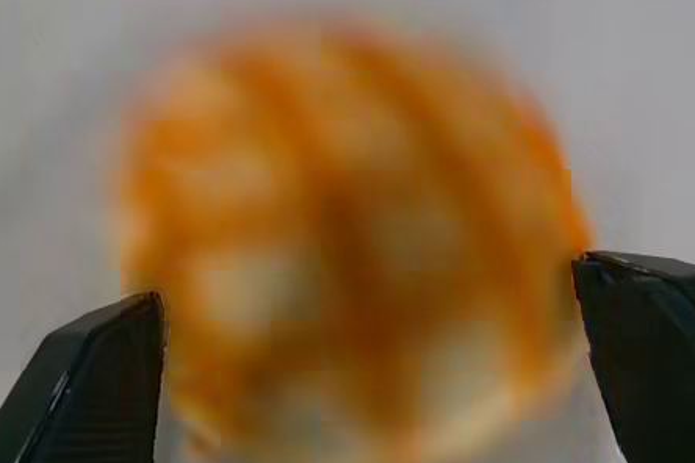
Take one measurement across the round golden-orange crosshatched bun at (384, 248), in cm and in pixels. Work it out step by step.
True size ~ 8.0 cm
Opposite edges: (121, 261), (590, 239)
Apparent size = sqrt((590 - 121)**2 + (261 - 239)**2) = 470 px
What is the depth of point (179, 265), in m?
0.099
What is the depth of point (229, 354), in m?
0.095
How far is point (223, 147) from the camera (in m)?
0.101
